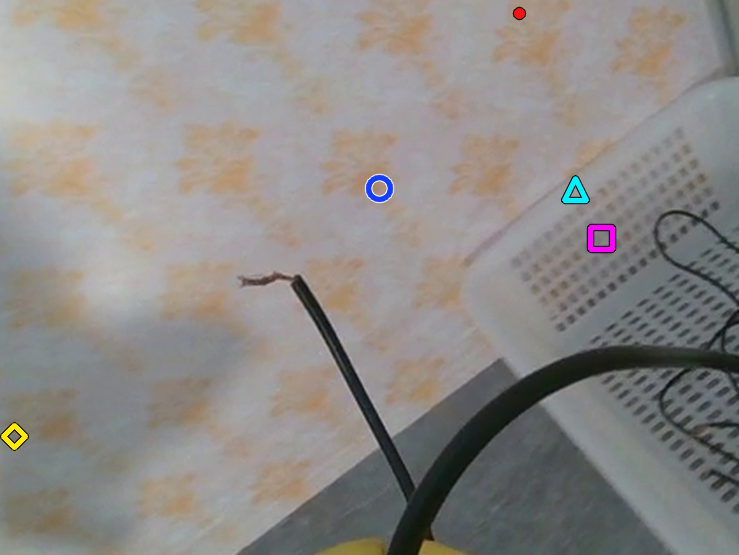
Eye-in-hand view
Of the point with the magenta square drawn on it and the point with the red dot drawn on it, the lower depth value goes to the point with the red dot drawn on it.
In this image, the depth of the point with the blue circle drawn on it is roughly 479 mm.
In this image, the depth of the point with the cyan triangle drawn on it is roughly 512 mm.
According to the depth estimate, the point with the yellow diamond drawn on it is 486 mm from the camera.
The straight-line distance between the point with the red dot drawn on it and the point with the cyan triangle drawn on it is 136 mm.
